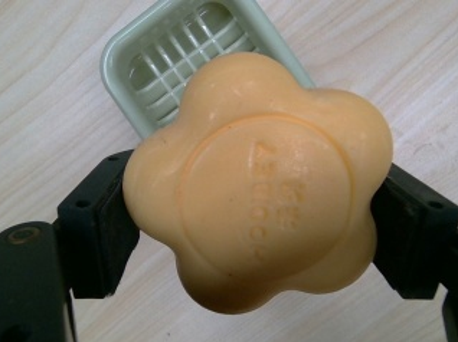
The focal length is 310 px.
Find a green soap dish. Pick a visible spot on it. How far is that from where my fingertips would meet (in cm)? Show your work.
Where the fingertips would meet: at (251, 178), depth ~ 11.2 cm
Green soap dish: at (186, 32), depth ~ 16.7 cm
Ahead = object depth - fingertip depth = 16.7 - 11.2 = 5.5 cm
Right of the fingertips ~ -3.0 cm
Down from the fingertips ~ -7.8 cm
Total distance = sqrt(ahead**2 + right**2 + down**2) = sqrt(5.5**2 + (-3.0)**2 + (-7.8)**2) = 10.0 cm
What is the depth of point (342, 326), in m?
0.20
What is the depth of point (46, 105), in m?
0.19
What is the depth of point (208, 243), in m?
0.07
